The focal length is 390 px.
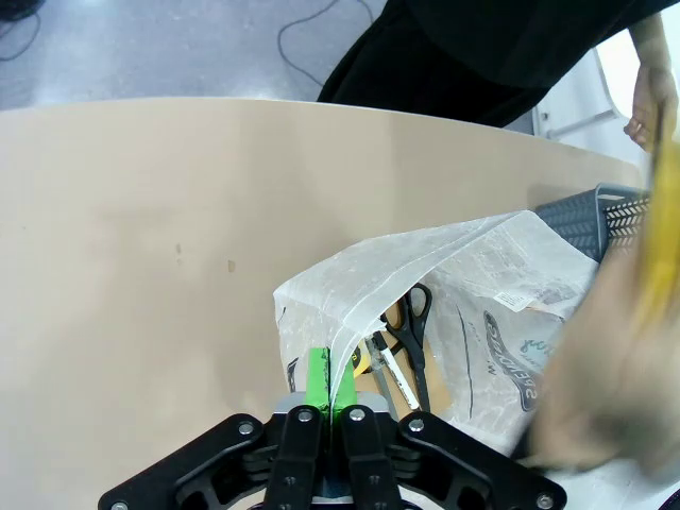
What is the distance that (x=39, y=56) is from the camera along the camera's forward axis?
1052 millimetres

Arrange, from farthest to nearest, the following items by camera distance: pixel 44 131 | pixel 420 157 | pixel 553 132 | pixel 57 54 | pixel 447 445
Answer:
pixel 553 132
pixel 57 54
pixel 420 157
pixel 44 131
pixel 447 445

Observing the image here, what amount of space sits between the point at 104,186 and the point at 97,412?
0.811 feet

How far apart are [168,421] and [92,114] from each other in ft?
1.16

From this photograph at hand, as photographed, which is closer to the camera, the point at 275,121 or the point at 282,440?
the point at 282,440

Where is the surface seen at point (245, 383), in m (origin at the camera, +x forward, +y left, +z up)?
(0.402, 0.094, -0.131)

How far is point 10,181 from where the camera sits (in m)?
0.32

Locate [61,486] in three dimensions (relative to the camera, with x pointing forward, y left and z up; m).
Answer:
(0.320, 0.320, -0.264)

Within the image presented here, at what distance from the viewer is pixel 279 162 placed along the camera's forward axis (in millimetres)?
425

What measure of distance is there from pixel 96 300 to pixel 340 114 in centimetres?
35.5

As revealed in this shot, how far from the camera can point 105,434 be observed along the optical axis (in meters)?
0.35

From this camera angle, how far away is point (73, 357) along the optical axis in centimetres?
34.3

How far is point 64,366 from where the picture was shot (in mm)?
338

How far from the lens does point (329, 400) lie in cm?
12.2

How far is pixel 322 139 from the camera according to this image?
442mm

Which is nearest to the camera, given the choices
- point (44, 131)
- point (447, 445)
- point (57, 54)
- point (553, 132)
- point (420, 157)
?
point (447, 445)

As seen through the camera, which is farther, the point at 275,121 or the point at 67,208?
the point at 275,121

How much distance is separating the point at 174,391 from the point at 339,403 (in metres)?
0.32

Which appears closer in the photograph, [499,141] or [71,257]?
[71,257]

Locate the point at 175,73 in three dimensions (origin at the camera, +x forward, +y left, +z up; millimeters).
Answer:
(1220, 572, 695)

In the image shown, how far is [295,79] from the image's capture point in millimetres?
1356

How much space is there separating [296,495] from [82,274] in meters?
0.38

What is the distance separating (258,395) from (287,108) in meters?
0.33
